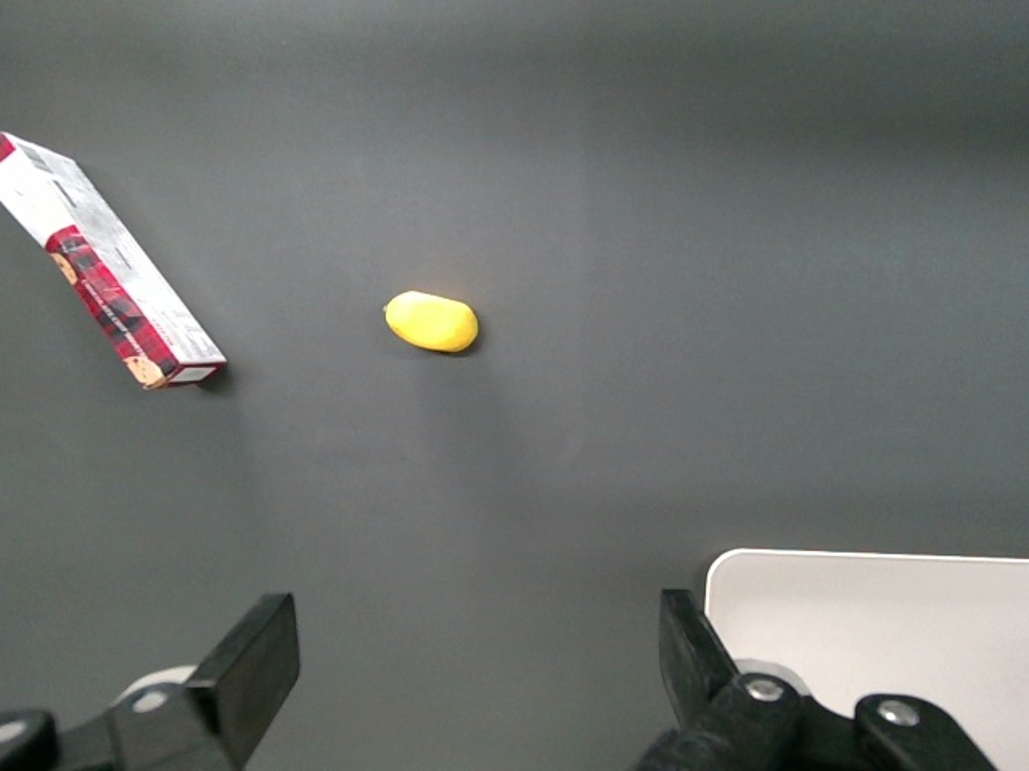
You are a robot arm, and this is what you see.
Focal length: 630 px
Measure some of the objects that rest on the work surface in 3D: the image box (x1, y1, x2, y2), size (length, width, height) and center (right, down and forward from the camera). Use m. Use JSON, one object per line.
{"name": "yellow lemon", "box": [384, 291, 479, 353], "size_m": [0.080, 0.047, 0.038], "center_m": [-0.073, -0.057, 0.566]}

